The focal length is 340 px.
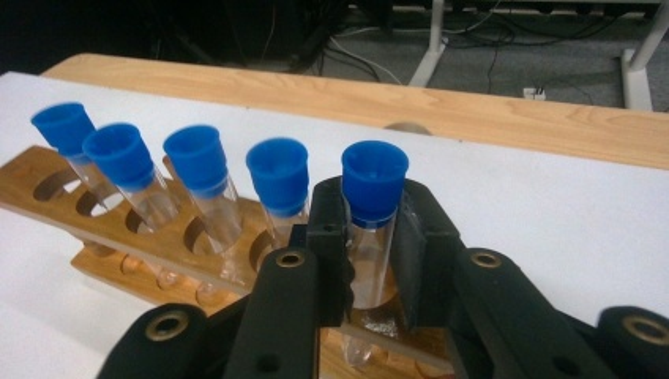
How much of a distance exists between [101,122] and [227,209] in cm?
32.2

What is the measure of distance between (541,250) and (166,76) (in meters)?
0.464

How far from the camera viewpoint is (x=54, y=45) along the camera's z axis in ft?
3.522

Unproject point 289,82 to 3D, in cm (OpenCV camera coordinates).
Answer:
(-5.2, -12.4, 40.1)

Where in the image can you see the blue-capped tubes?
(276, 182)

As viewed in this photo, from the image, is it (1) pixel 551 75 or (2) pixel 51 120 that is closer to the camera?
(2) pixel 51 120

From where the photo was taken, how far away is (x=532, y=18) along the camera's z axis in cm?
170.2

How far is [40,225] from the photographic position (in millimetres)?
264

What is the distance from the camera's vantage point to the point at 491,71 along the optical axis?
1445mm

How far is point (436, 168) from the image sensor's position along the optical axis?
0.253 meters

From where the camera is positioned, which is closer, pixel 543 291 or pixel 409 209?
pixel 409 209

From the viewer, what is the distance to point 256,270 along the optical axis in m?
0.119

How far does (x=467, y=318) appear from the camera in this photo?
0.069m

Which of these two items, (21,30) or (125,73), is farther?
(21,30)

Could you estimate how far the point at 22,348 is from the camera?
0.198 m

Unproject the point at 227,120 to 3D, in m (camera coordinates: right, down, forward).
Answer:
(-0.101, -0.065, 0.327)

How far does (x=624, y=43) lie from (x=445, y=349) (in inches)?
77.17
